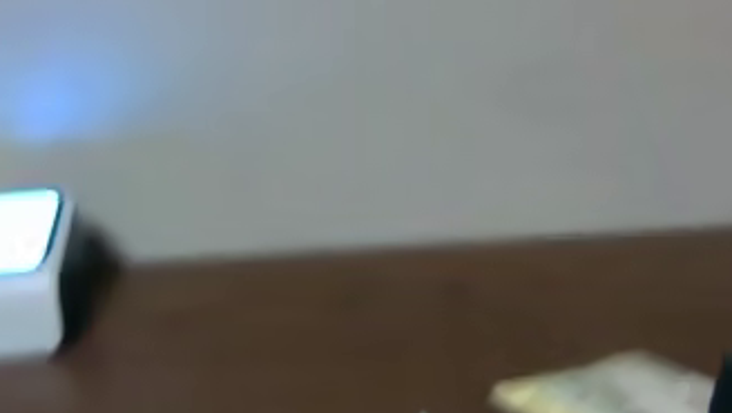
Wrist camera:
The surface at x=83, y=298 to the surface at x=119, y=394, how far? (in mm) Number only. 148
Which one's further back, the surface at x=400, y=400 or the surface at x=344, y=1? surface at x=344, y=1
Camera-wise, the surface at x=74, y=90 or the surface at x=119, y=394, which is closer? surface at x=119, y=394
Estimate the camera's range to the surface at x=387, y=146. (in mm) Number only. 627
